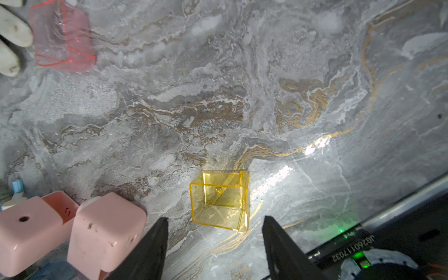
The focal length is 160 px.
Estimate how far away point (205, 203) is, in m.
0.197
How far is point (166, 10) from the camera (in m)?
0.171
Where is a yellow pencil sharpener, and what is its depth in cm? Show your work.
Position in the image: (218, 190)
Edge pixels: (191, 201), (247, 201)
Size in the image = 247 - 191 = 56 px
True size ≈ 7.1 cm
Distance from the camera = focal length × true size / size in the image = 160 × 7.1 / 56 = 20.3 cm
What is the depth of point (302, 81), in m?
0.151
